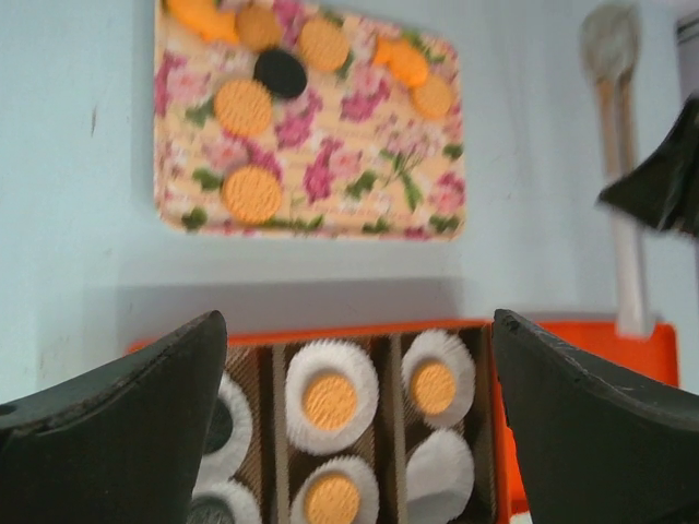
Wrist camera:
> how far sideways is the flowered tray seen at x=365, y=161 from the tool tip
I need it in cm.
right: 0.4 cm
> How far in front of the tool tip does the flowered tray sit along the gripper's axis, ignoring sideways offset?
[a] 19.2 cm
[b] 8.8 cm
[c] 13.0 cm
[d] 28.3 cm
d
